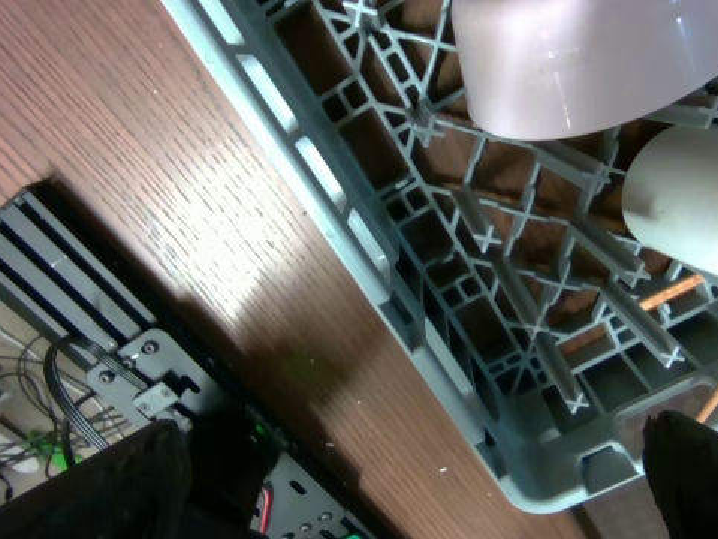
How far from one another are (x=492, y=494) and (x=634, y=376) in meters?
0.165

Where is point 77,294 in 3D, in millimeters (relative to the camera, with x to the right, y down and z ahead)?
(-174, 15, 320)

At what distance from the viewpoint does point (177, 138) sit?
11.71 inches

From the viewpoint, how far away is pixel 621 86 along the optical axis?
5.88 inches

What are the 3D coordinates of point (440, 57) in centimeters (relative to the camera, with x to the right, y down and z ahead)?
(4.4, -11.4, 25.8)

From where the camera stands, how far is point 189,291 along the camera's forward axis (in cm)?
33.5

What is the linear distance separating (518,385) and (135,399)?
0.256m

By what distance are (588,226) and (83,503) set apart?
267 millimetres

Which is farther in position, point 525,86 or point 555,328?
point 555,328

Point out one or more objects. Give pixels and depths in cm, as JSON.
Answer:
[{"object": "saucer", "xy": [602, 60], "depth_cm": 14.8}]

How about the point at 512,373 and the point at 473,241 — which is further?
the point at 512,373

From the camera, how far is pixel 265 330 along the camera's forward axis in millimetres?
343

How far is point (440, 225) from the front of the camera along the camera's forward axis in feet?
0.967

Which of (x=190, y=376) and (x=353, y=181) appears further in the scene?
(x=190, y=376)

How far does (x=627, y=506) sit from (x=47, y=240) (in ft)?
1.546

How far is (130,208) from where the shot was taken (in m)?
0.316

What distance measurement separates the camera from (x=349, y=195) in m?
0.240

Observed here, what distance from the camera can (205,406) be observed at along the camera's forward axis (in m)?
0.333
